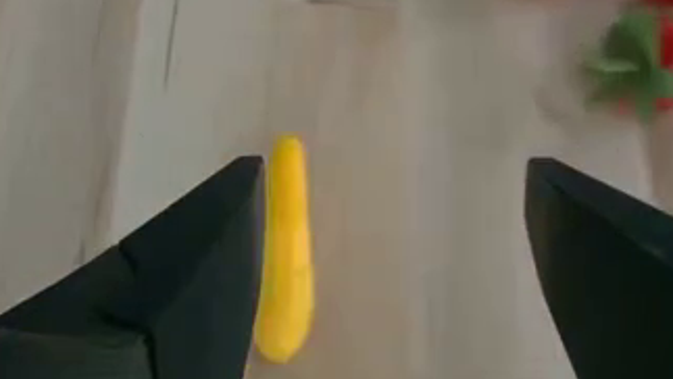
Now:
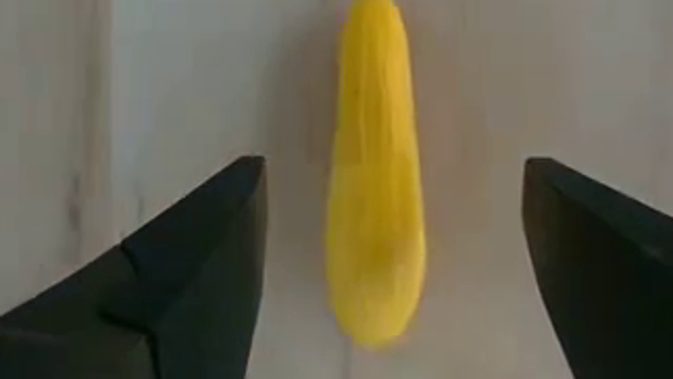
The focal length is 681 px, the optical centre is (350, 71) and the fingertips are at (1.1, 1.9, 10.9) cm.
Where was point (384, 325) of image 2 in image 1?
[284, 344]
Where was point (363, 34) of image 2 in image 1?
[282, 158]
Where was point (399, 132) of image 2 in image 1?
[299, 218]
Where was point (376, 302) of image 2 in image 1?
[281, 326]
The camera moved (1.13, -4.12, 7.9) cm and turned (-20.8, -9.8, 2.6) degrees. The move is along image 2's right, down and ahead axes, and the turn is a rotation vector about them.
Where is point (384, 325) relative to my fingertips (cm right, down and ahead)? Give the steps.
In image 1: (284, 344)
Lens distortion: small
With the camera's turn undone = (284, 344) rotated by (20.8, 9.8, -2.6) degrees = (409, 83)
Parallax in y = 83 - 325 = -242 px
Pixels from centre = 83 - 71 = 12 px
Depth = (focal length × move down - pixels from centre × move ahead) / parallax = (681 × (-4.12) - 12 × 7.9) / (-242) = (-2805.72 - 94.8) / (-242) = -2900.52 / (-242) = 12.0 cm
Right of the camera = (x - centre x) × depth / focal length = (384 - 350) × 12.0 / 681 = 0.6 cm
Down from the camera = (y - centre y) × depth / focal length = (325 - 71) × 12.0 / 681 = 4.5 cm
Offset = (right, down, depth) - fingertips = (0.6, 4.5, 12.0) - (1.1, 1.9, 10.9) = (-0.5, 2.6, 1.1) cm
Is that point where the fingertips would close? no
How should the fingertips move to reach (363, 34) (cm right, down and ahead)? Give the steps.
In image 1: (282, 158)
Lens distortion: small
With the camera's turn undone = (282, 158) rotated by (20.8, 9.8, -2.6) degrees = (398, -93)
Parallax in y = -93 - 34 = -127 px
Pixels from centre = -93 - 71 = -164 px
Depth = (focal length × move down - pixels from centre × move ahead) / parallax = (681 × (-4.12) - (-164) × 7.9) / (-127) = (-2805.72 - (-1295.6)) / (-127) = -1510.12 / (-127) = 11.9 cm
Right of the camera = (x - centre x) × depth / focal length = (363 - 350) × 11.9 / 681 = 0.2 cm
Down from the camera = (y - centre y) × depth / focal length = (34 - 71) × 11.9 / 681 = -0.6 cm
Offset = (right, down, depth) - fingertips = (0.2, -0.6, 11.9) - (1.1, 1.9, 10.9) = (-0.9, -2.5, 1.0) cm
Is that point where the fingertips would close? no
